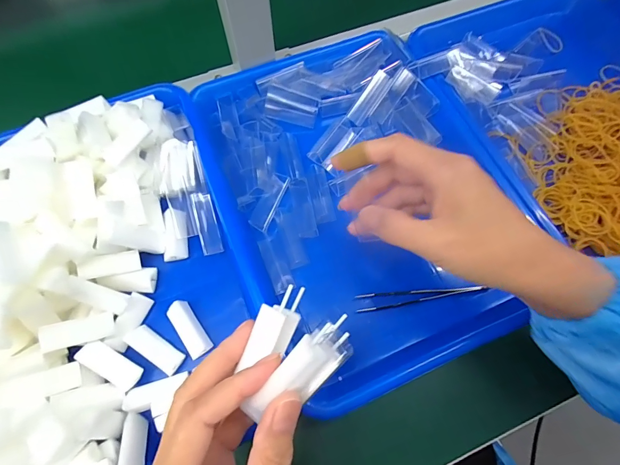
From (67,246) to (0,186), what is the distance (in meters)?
0.072

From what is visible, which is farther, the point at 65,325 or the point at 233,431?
the point at 65,325

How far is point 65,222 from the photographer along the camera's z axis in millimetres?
275

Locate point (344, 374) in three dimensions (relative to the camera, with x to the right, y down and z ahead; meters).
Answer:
(0.027, 0.112, 0.271)

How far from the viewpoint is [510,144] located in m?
0.349

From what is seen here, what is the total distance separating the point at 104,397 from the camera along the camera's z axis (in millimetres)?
245

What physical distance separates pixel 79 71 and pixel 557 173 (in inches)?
49.16

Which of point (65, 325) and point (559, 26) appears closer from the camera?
point (65, 325)

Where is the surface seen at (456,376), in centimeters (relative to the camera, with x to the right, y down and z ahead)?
(13.9, 13.7, 32.5)

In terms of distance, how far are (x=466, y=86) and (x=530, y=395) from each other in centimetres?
30.4

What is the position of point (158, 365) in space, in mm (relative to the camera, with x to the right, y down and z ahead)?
(-115, 101, 261)

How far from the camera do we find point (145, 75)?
123.3cm

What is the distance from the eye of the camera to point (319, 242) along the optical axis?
0.309 metres

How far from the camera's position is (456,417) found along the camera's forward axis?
320 millimetres

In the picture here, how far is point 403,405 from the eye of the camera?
0.336 metres

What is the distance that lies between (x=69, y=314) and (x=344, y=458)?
27.3 centimetres

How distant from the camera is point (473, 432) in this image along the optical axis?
1.021 feet

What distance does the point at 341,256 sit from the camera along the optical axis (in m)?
0.304

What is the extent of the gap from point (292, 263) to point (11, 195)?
227 millimetres

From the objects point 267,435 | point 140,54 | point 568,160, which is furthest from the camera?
point 140,54

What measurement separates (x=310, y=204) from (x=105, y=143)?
18.9cm

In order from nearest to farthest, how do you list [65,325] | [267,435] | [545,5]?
[267,435] < [65,325] < [545,5]
